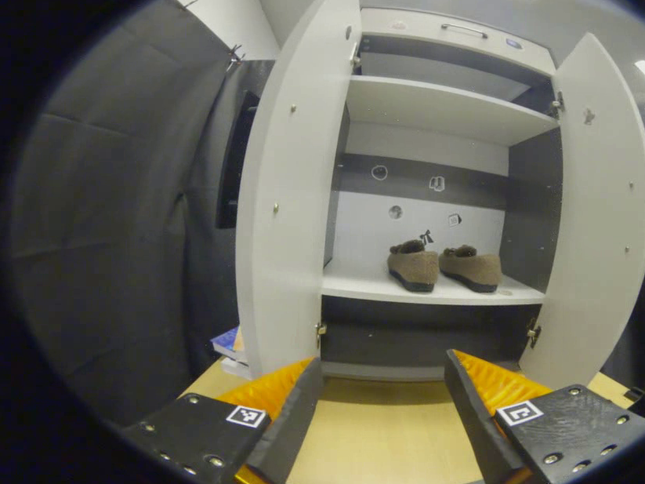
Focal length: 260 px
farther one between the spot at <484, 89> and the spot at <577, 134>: The spot at <484, 89>.
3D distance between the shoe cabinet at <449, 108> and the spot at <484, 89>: 0.256 metres.
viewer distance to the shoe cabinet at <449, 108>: 0.446 metres.
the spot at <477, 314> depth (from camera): 0.628 metres.
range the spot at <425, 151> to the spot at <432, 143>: 0.036 metres.
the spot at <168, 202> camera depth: 0.926 metres.
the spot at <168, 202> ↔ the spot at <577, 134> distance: 1.373 metres.
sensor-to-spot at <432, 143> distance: 0.642 metres.
